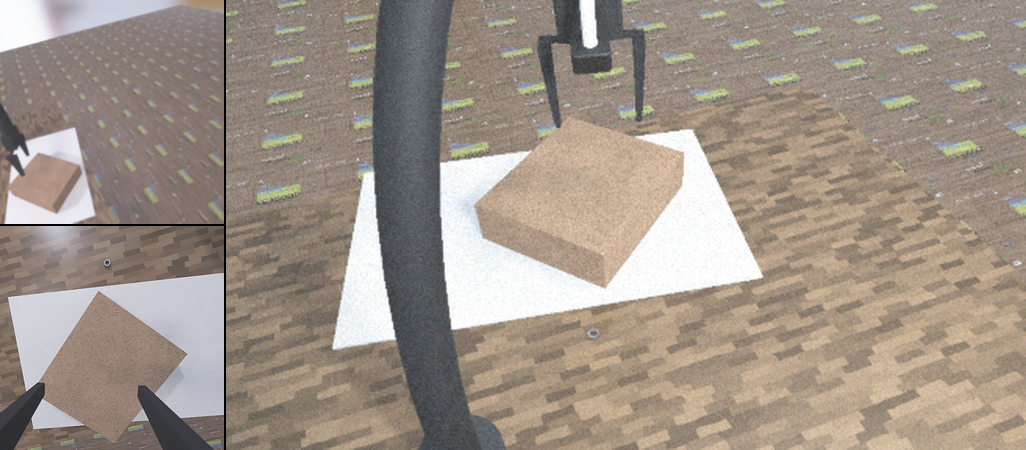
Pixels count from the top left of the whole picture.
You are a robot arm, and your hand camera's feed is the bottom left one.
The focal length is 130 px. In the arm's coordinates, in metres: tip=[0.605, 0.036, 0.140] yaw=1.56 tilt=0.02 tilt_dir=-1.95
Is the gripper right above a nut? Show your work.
Nut: at (107, 260)
Spot straight below the gripper: (93, 356)
Error right in the image ≈ 0.022 m
Error up in the image ≈ 0.194 m
Image right, in the arm's axes = (cos(yaw), sin(yaw)) = (cos(1.56), sin(1.56)) = (0.011, 1.000)
Image up, in the arm's axes = (-sin(yaw), cos(yaw)) = (-1.000, 0.011)
Move = error right × image right + error up × image up = 0.022 × (0.011, 1.000) + 0.194 × (-1.000, 0.011) = (-0.194, 0.024) m
Goal = tip + move = (0.605, 0.036) + (-0.194, 0.024) = (0.411, 0.060) m
Length of the move = √((-0.194)² + 0.024²) = 0.195 m
Lined up (within 0.02 m)? 0.195 ≥ 0.02, so no
